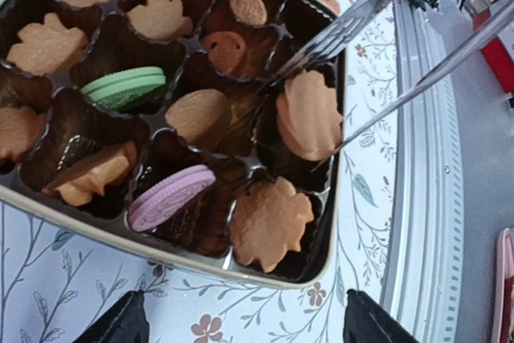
- the tin at [138, 241] horizontal side vs hand: left
- Gripper-view vertical move to the tin at [138, 241]: up
